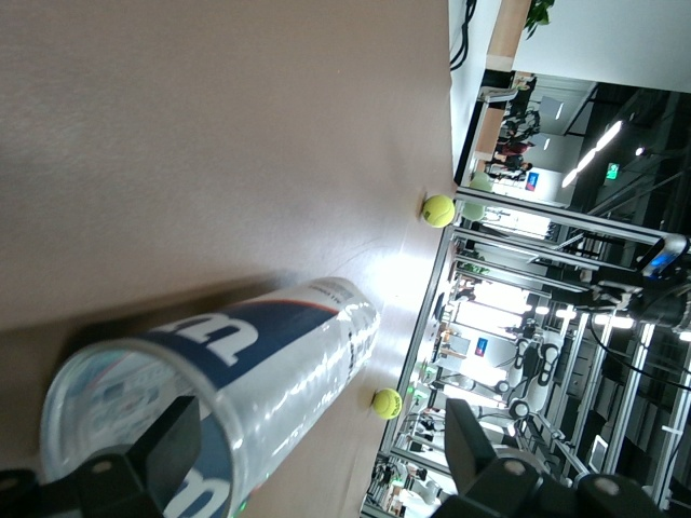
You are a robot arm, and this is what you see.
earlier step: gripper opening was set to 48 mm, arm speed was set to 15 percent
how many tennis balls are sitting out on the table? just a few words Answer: two balls
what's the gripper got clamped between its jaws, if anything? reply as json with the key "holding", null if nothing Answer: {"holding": null}
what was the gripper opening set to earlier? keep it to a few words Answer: 48 mm
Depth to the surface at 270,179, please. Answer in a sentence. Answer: The camera is 0.245 m from the surface at 270,179.
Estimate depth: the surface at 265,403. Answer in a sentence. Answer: I'd estimate 0.160 m.
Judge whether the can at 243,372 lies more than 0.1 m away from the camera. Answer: Yep
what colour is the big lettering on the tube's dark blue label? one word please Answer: white
